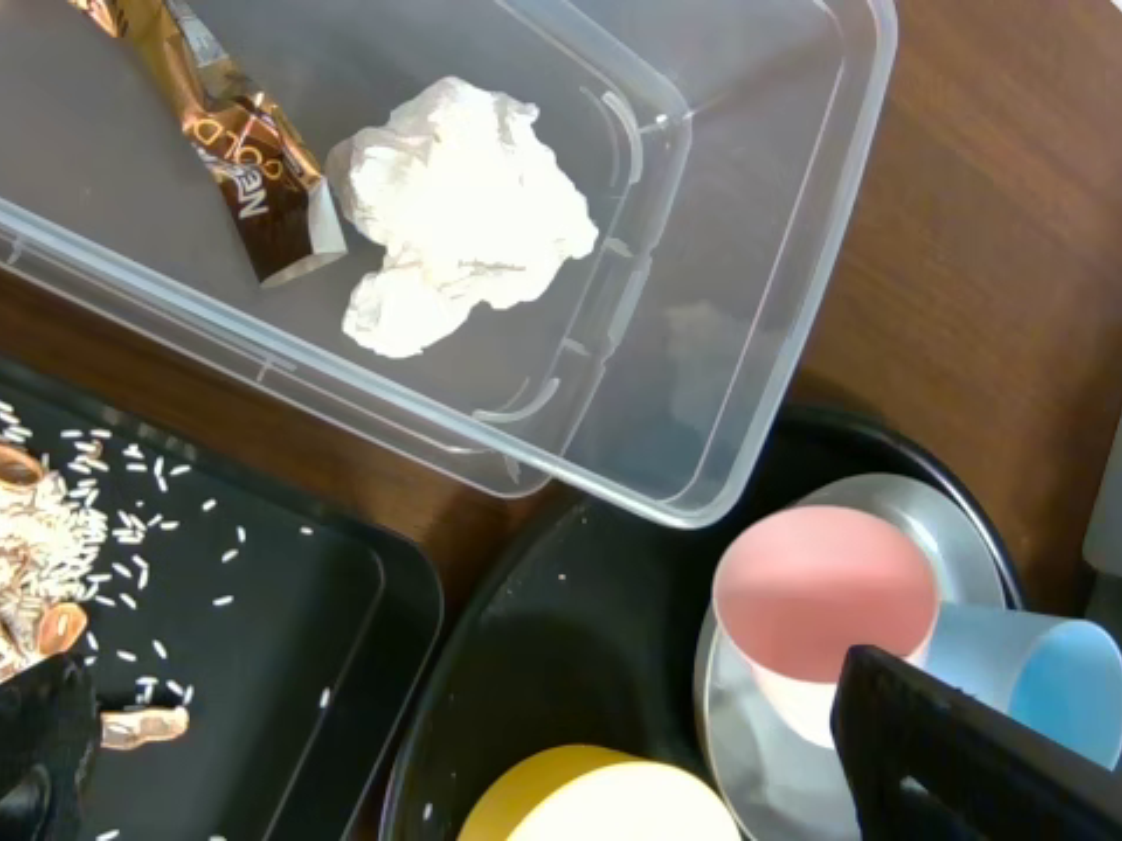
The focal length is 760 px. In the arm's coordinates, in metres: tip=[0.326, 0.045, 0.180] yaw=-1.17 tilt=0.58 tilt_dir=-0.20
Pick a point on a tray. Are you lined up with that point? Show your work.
Tray: at (326, 629)
Going straight down, the gripper lands at: (281, 519)
Offset right in the image ≈ 0.017 m
Offset up in the image ≈ -0.042 m
Image right, in the arm's axes = (cos(yaw), sin(yaw)) = (cos(-1.17), sin(-1.17)) = (0.390, -0.921)
Image up, in the arm's axes = (-sin(yaw), cos(yaw)) = (0.921, 0.390)
Move = offset right × image right + offset up × image up = 0.017 × (0.390, -0.921) + (-0.042) × (0.921, 0.390) = (-0.032, -0.032) m
Target = tip + move = (0.326, 0.045) + (-0.032, -0.032) = (0.294, 0.013) m
Distance to move = √((-0.032)² + (-0.032)²) = 0.045 m
Lined up (within 0.02 m)? 0.045 ≥ 0.02, so no
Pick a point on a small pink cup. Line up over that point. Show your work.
Small pink cup: at (826, 585)
Going straight down, the gripper lands at: (281, 519)
Offset right in the image ≈ 0.203 m
Offset up in the image ≈ -0.026 m
Image right, in the arm's axes = (cos(yaw), sin(yaw)) = (cos(-1.17), sin(-1.17)) = (0.390, -0.921)
Image up, in the arm's axes = (-sin(yaw), cos(yaw)) = (0.921, 0.390)
Move = offset right × image right + offset up × image up = 0.203 × (0.390, -0.921) + (-0.026) × (0.921, 0.390) = (0.055, -0.197) m
Target = tip + move = (0.326, 0.045) + (0.055, -0.197) = (0.381, -0.152) m
Distance to move = √(0.055² + (-0.197)²) = 0.205 m
Already lined up (within 0.02 m)? 0.205 ≥ 0.02, so no
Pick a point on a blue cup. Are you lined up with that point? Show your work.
Blue cup: at (1039, 664)
Going straight down, the gripper lands at: (281, 519)
Offset right in the image ≈ 0.306 m
Offset up in the image ≈ -0.064 m
Image right, in the arm's axes = (cos(yaw), sin(yaw)) = (cos(-1.17), sin(-1.17)) = (0.390, -0.921)
Image up, in the arm's axes = (-sin(yaw), cos(yaw)) = (0.921, 0.390)
Move = offset right × image right + offset up × image up = 0.306 × (0.390, -0.921) + (-0.064) × (0.921, 0.390) = (0.060, -0.307) m
Target = tip + move = (0.326, 0.045) + (0.060, -0.307) = (0.386, -0.262) m
Distance to move = √(0.060² + (-0.307)²) = 0.313 m
Lined up (within 0.02 m)? 0.313 ≥ 0.02, so no
